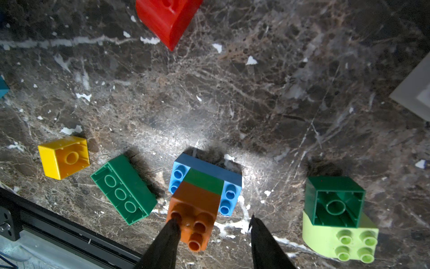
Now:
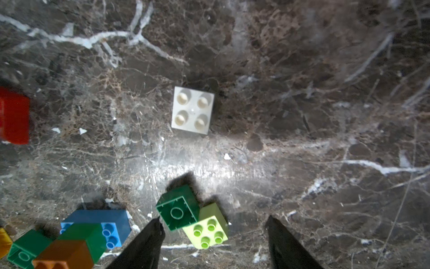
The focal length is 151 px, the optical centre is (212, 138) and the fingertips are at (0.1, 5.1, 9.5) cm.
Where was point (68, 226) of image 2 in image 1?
[184, 170]
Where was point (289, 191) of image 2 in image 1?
out of view
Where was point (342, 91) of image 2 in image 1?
out of view
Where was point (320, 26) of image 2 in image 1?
out of view
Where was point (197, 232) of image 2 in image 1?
[346, 239]
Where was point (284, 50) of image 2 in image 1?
out of view
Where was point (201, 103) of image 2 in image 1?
out of view
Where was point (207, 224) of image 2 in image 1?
[361, 235]
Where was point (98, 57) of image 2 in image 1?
out of view
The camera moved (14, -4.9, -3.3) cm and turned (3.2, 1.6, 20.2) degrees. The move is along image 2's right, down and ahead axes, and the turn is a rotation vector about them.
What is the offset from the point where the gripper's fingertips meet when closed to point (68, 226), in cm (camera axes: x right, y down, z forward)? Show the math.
In image 1: (184, 170)
Lens distortion: small
Corrected for the turn = (184, 170) rotated by (-3.2, -1.6, -20.2) degrees = (194, 188)
Disparity in x = 194 − 68 = 126 px
Pixels from centre = 194 − 212 = -18 px
Depth = (focal length × move right − pixels from centre × move ahead) ÷ disparity = (151 × 14 − (-18) × (-3.3)) ÷ 126 = (2114 − 59.4) ÷ 126 = 2054.6 ÷ 126 = 16.3 cm
Right of the camera ≈ -15.7 cm
Down from the camera ≈ 8.9 cm
From the fingertips = (right, down, depth) − fingertips = (-15.7, 8.9, 16.3) − (0.1, 5.1, 9.5) = (-15.8, 3.8, 6.8) cm
Between the fingers? no
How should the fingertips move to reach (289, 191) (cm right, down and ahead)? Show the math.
In image 1: out of view, so can't triangulate
Depth ≈ 16.1 cm
Right of the camera ≈ 8.2 cm
Down from the camera ≈ 5.3 cm
From the fingertips = (right, down, depth) − fingertips = (8.2, 5.3, 16.1) − (0.1, 5.1, 9.5) = (8.1, 0.2, 6.6) cm
Between the fingers? no
